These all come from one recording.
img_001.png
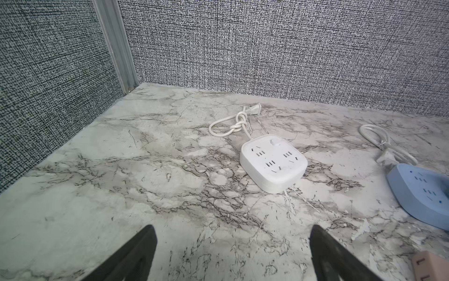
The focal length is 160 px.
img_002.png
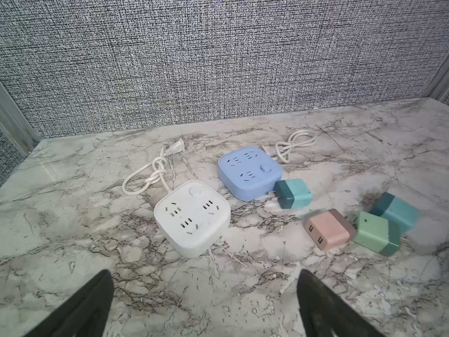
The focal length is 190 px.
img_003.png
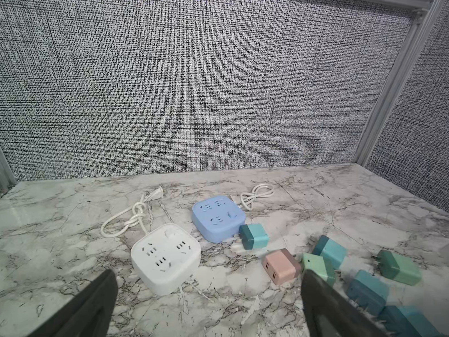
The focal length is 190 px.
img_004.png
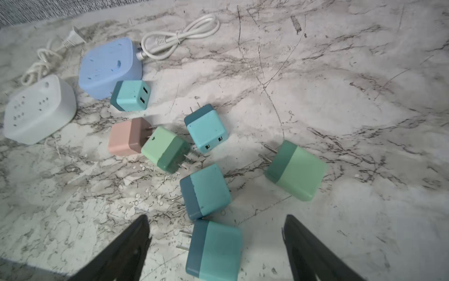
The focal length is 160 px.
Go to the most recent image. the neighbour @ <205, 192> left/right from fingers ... 11 mm left.
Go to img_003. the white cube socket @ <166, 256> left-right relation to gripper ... Left.
